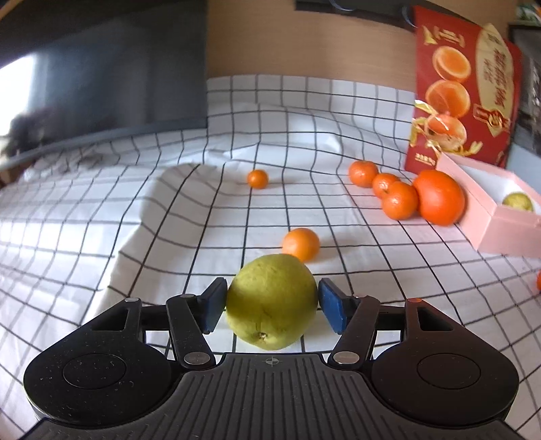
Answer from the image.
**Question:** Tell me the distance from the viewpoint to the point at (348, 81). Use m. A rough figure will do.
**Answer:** Maybe 0.42 meters.

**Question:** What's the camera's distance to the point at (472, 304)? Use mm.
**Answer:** About 178 millimeters.

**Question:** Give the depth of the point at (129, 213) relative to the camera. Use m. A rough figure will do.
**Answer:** Roughly 0.25 meters from the viewpoint.

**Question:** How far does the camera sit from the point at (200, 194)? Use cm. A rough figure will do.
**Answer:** The depth is 33 centimeters.

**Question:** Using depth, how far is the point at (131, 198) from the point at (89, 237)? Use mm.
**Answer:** Roughly 68 millimeters.

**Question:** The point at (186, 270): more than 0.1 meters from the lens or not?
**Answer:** Yes.

